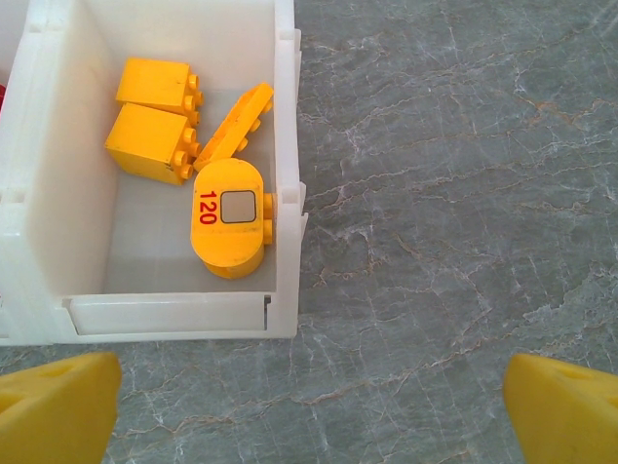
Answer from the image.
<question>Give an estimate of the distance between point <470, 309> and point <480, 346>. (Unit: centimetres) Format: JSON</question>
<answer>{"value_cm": 2.2}</answer>
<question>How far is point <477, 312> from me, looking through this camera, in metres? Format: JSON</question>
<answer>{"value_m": 0.234}</answer>
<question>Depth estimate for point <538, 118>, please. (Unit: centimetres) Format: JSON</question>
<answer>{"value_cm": 28.3}</answer>
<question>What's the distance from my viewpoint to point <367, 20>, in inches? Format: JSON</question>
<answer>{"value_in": 11.9}</answer>
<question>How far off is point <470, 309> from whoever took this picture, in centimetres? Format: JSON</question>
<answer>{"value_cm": 23.4}</answer>
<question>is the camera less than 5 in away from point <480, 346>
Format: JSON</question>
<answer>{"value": false}</answer>
